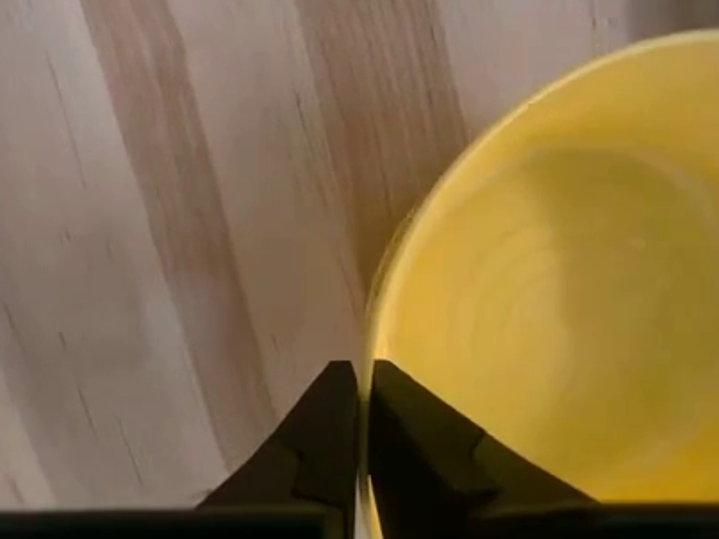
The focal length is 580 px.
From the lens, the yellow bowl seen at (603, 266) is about 14.5 cm away.
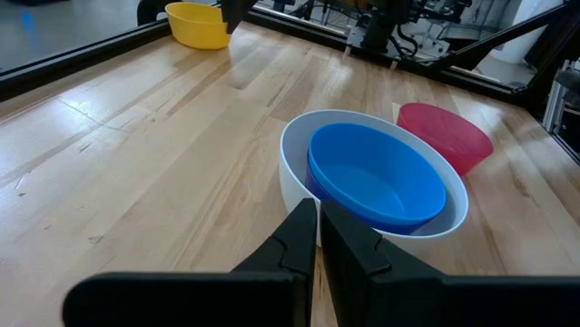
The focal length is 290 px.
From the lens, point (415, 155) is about 28.0 cm away.
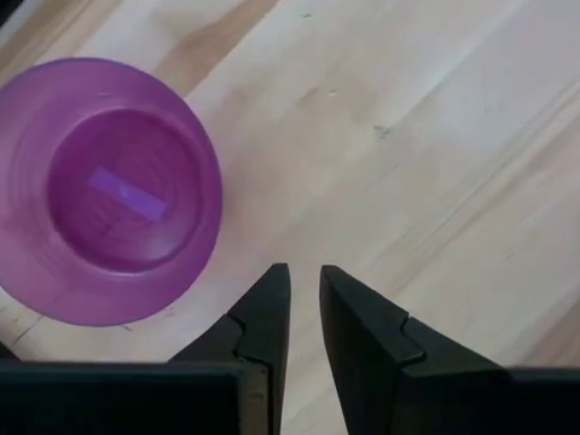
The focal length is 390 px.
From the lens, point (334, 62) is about 21.9 cm away.
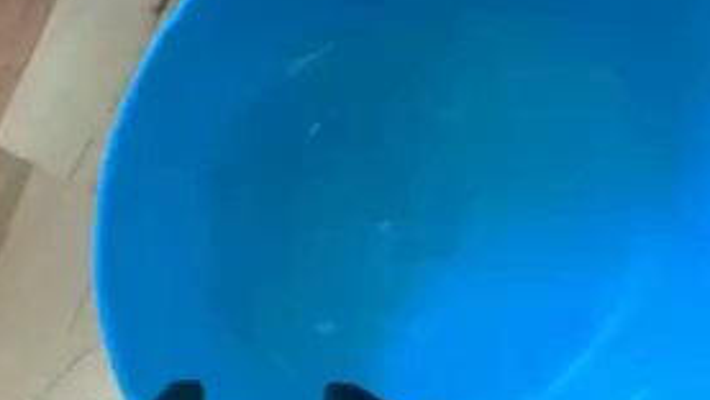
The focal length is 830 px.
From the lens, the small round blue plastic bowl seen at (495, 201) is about 17.5 cm away.
